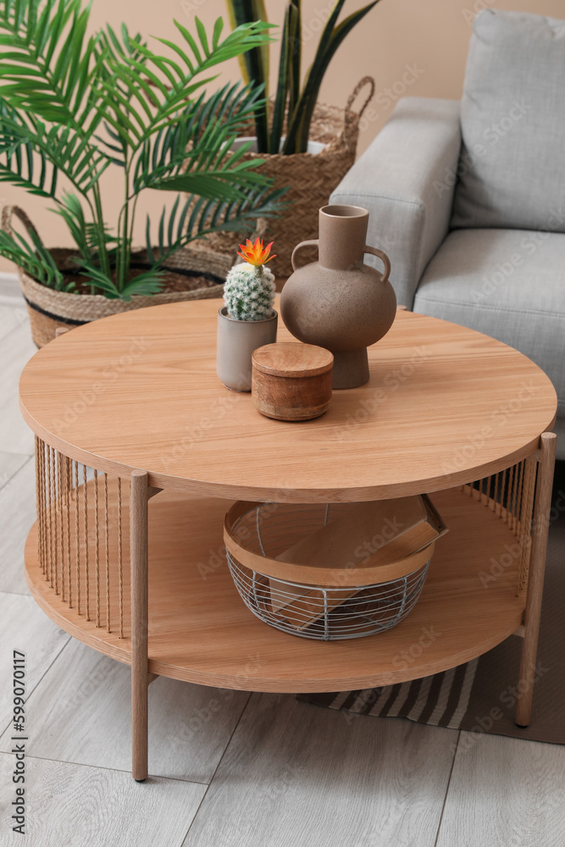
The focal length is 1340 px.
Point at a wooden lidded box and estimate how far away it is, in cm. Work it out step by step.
Location: (291, 380)
Opposite edges: (252, 377), (330, 384)
Apparent size = sqrt((330 - 252)^2 + (384 - 377)^2) = 78 px
Physical size: about 11.0 cm
Depth = focal length * physical size / apparent size = 1340 * 11.0 / 78 = 189.0 cm
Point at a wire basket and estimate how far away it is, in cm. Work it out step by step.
Location: (307, 595)
Opposite edges: (224, 538), (404, 616)
Apparent size = sqrt((404 - 224)^2 + (616 - 538)^2) = 196 px
Physical size: about 28.2 cm
Depth = focal length * physical size / apparent size = 1340 * 28.2 / 196 = 192.8 cm
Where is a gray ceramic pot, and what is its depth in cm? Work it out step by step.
Location: (240, 347)
Opposite edges: (225, 386), (274, 309)
Apparent size = sqrt((274 - 225)^2 + (386 - 309)^2) = 91 px
Physical size: about 13.2 cm
Depth = focal length * physical size / apparent size = 1340 * 13.2 / 91 = 194.4 cm
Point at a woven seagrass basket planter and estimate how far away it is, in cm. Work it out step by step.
Location: (305, 181)
Opposite edges: (269, 266), (369, 76)
Apparent size = sqrt((369 - 269)^2 + (266 - 76)^2) = 215 px
Physical size: about 48.7 cm
Depth = focal length * physical size / apparent size = 1340 * 48.7 / 215 = 303.5 cm
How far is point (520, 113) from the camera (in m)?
2.777
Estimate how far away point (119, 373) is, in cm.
199.4
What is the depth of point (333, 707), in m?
1.994
